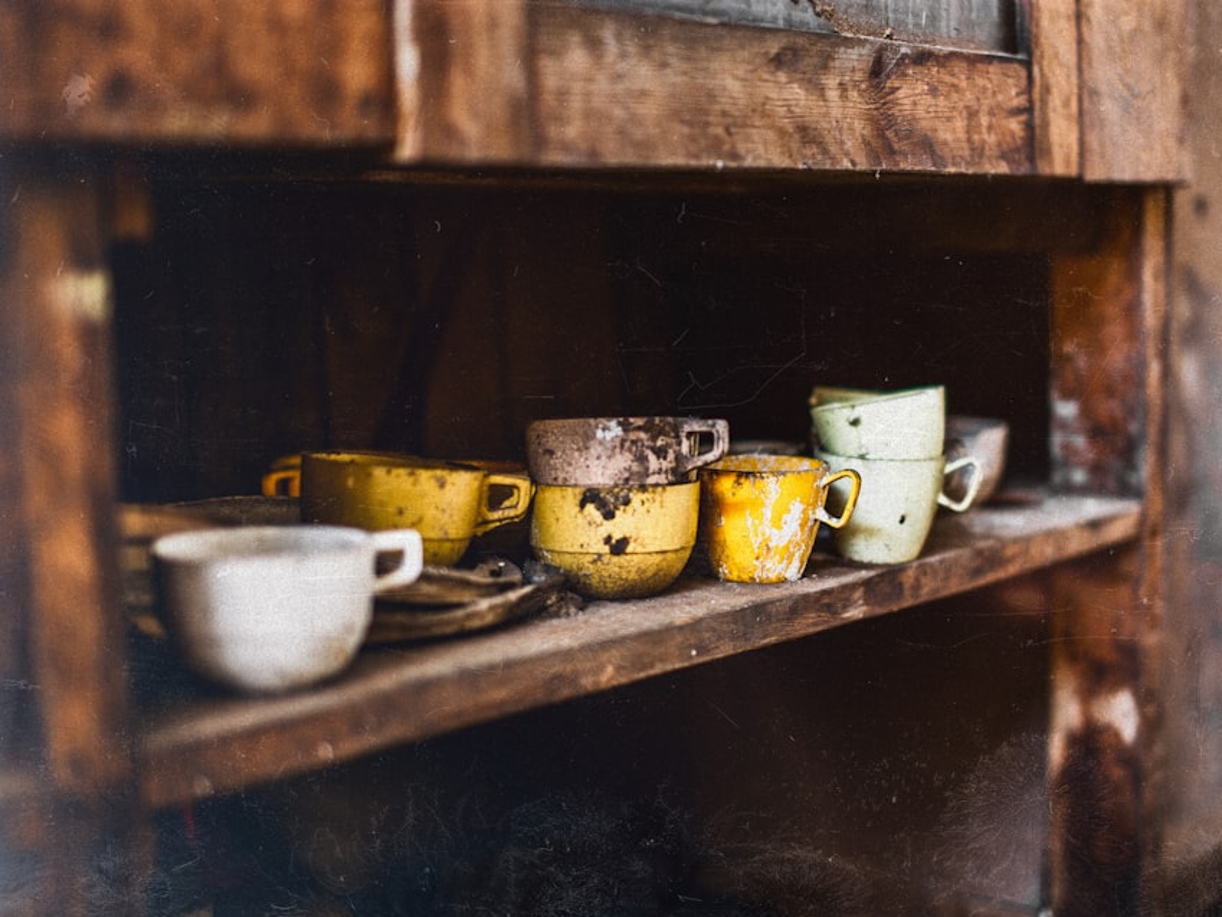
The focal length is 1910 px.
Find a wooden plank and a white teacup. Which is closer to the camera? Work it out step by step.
Wooden plank: pixel (595, 648), depth ≈ 98.1 cm
White teacup: pixel (275, 598), depth ≈ 87.2 cm
Depths: 87.2 < 98.1
Closer: white teacup
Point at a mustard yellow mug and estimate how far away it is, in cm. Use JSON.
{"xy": [408, 497], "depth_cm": 100.8}
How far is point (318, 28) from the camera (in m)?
0.863
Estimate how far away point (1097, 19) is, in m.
1.272
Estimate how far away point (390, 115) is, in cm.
89.1
